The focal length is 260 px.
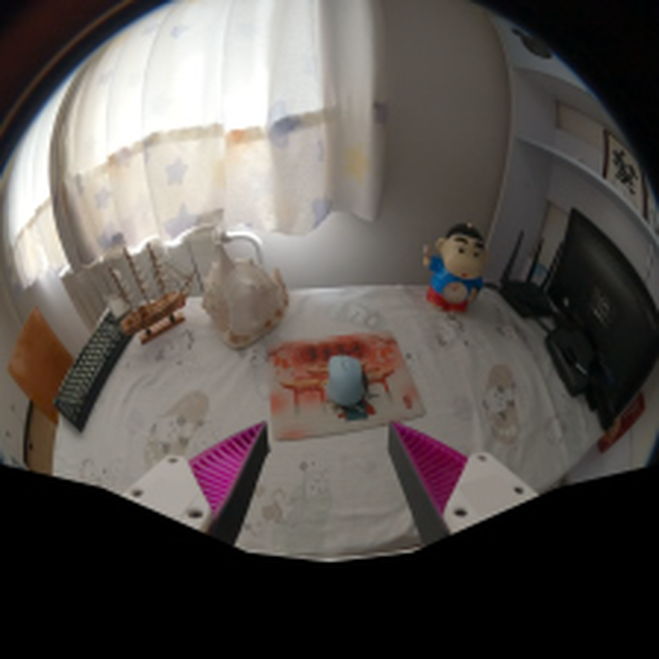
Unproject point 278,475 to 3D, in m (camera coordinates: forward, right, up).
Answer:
(0.336, -0.078, -0.220)

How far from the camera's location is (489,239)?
77.3cm

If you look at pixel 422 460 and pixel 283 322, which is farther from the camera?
pixel 283 322

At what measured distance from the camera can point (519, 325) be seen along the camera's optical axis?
584 mm

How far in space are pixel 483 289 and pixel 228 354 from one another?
731mm

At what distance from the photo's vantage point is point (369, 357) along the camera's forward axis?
50.1 centimetres

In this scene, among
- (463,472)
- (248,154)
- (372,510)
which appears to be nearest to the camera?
(463,472)

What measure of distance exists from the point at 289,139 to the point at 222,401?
1.838 feet

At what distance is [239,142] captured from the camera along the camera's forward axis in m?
0.469

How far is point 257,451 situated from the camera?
12.3cm

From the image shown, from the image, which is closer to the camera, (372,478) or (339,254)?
(372,478)

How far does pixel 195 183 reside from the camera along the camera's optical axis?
580 millimetres

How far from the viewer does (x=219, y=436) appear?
1.207 ft

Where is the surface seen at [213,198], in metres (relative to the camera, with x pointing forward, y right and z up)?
(0.643, -0.349, 0.390)

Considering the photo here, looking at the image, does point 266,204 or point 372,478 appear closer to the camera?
point 372,478

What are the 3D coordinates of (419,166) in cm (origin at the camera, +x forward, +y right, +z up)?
(61.3, 26.3, 47.8)

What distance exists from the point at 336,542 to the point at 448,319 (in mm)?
538

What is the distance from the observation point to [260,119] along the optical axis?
44.2 centimetres

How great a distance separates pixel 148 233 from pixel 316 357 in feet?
2.116

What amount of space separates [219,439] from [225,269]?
1.020ft

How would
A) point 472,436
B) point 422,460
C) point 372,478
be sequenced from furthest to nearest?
point 472,436 > point 372,478 > point 422,460

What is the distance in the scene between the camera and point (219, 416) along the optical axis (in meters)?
0.394

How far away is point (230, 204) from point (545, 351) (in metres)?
0.960
